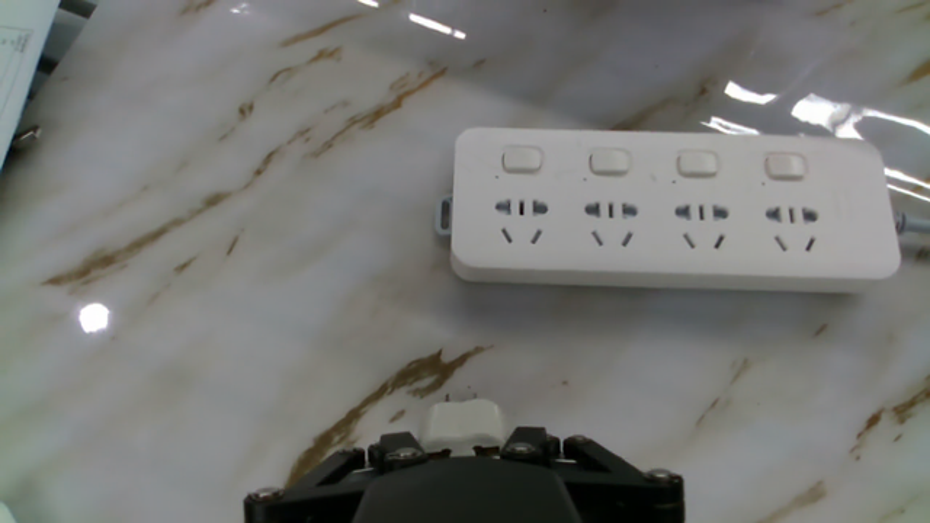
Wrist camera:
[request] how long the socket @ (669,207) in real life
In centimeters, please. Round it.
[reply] 21 centimeters.
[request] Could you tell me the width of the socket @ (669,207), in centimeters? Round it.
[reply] 8 centimeters.
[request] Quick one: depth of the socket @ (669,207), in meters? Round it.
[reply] 0.31 meters.
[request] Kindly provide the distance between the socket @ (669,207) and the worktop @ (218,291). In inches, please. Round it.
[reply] 9 inches.
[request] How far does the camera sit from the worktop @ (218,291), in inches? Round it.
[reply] 13 inches.
